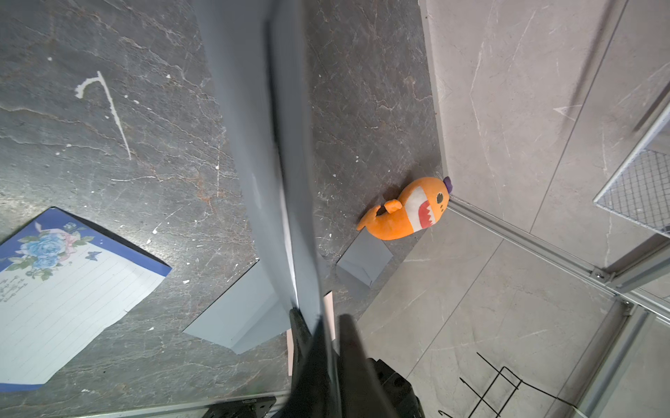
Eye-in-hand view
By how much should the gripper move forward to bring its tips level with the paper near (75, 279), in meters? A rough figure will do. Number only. 0.11
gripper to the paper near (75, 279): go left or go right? left
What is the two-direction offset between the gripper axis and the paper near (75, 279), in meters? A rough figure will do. left: 0.26 and down: 0.08
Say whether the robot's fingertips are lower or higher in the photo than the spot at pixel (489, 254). lower
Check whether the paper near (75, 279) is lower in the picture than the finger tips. no
